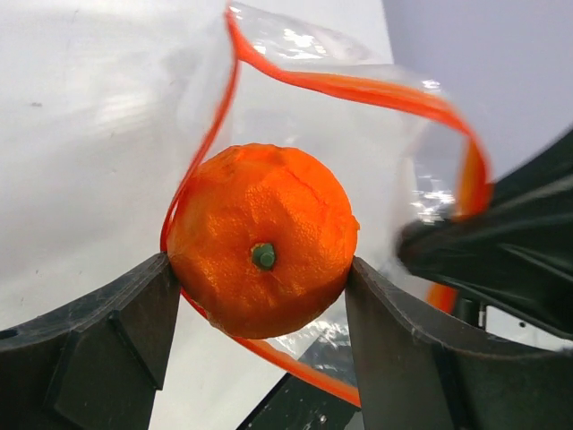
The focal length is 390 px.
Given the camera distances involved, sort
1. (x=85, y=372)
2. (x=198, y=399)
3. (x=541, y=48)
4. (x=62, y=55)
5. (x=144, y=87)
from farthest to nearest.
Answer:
(x=541, y=48) > (x=198, y=399) > (x=144, y=87) > (x=62, y=55) > (x=85, y=372)

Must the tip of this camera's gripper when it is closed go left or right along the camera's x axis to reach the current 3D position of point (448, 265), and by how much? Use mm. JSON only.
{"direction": "right", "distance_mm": 71}

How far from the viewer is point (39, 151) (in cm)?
23.2

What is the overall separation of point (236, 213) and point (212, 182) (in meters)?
0.01

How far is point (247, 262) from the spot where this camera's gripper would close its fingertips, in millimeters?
27

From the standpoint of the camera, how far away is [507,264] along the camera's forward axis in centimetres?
15.0

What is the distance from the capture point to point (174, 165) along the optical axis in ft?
1.01

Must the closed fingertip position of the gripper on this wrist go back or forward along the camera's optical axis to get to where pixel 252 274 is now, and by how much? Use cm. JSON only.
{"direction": "back", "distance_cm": 2.7}

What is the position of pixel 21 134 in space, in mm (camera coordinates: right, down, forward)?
(-158, -48, 224)

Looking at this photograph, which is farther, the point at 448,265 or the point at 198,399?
the point at 198,399

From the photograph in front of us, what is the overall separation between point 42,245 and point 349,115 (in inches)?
16.24

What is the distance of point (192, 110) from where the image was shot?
328mm

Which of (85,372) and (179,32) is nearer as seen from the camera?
(85,372)

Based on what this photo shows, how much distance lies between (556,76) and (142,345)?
0.69 metres

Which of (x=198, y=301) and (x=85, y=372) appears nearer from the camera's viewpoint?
(x=85, y=372)

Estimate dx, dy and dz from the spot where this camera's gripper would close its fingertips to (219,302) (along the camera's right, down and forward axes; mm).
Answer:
(-12, 9, -27)

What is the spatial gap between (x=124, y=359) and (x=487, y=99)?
27.28 inches

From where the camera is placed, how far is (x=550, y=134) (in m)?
0.61

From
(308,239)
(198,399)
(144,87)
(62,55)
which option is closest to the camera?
(308,239)

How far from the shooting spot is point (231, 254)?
0.398 ft

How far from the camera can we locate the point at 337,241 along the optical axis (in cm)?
12.5

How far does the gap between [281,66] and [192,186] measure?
1.094 ft

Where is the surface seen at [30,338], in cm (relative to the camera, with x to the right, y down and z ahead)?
(-4.6, 2.2, 6.7)

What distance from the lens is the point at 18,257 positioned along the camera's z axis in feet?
0.72

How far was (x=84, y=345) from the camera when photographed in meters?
0.07

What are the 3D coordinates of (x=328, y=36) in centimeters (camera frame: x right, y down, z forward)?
(5.3, -23.2, 50.7)

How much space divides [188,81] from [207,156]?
6.4 centimetres
